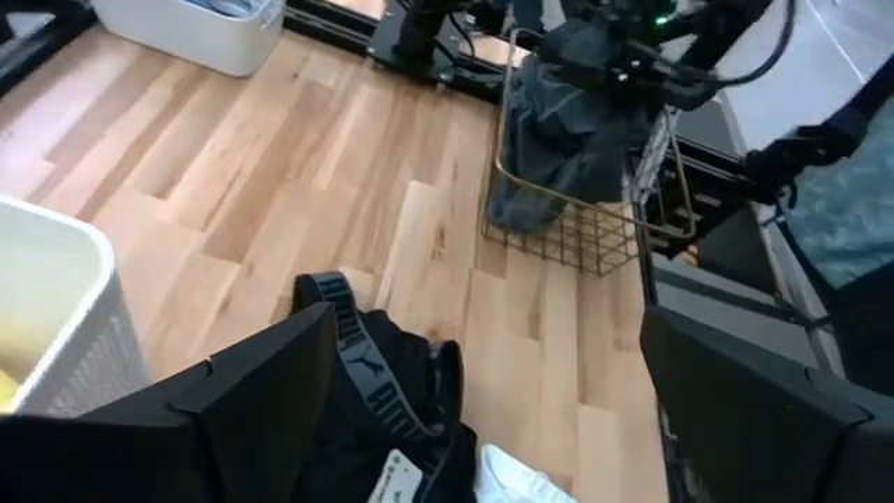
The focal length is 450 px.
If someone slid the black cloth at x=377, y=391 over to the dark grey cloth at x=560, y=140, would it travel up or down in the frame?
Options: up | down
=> up
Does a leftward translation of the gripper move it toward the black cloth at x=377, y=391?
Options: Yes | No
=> Yes
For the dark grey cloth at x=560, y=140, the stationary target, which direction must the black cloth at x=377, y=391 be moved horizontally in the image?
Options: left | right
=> right
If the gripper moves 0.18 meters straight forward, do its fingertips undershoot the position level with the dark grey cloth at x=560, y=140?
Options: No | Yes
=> Yes
